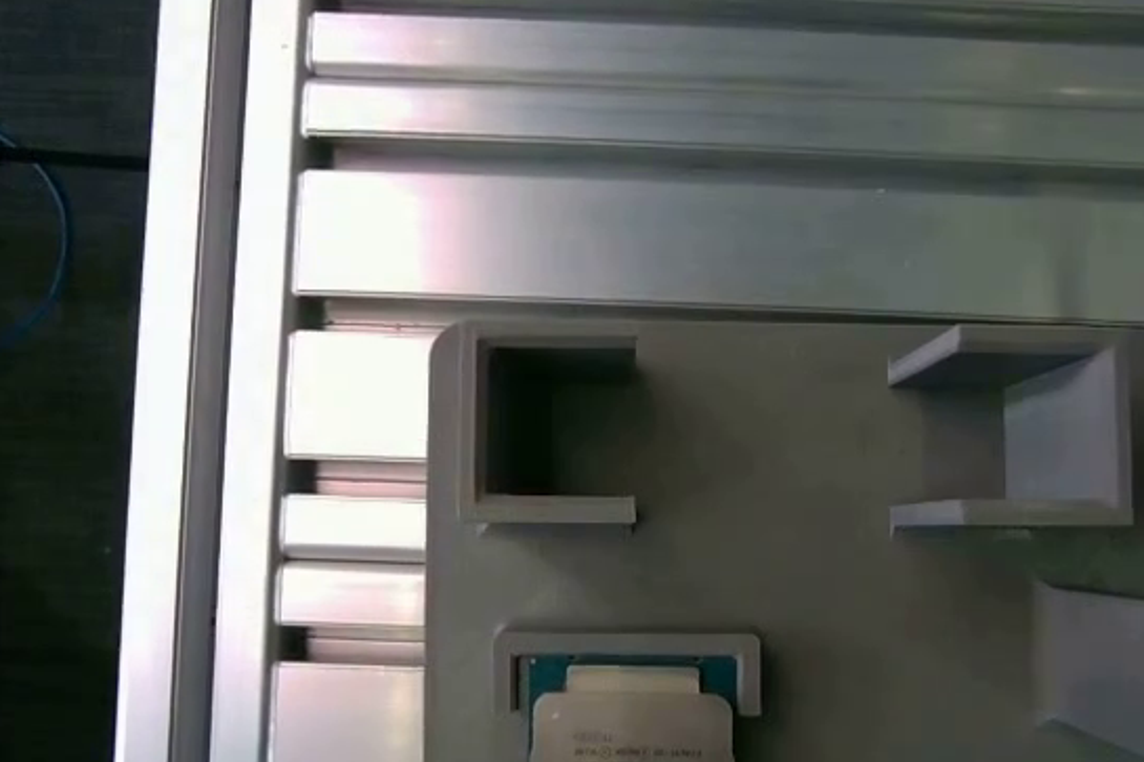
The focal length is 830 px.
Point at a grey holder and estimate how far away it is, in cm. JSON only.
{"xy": [1031, 399], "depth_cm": 18.1}
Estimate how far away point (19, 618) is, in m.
1.041
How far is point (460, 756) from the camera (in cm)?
18.8
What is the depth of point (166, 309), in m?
0.198
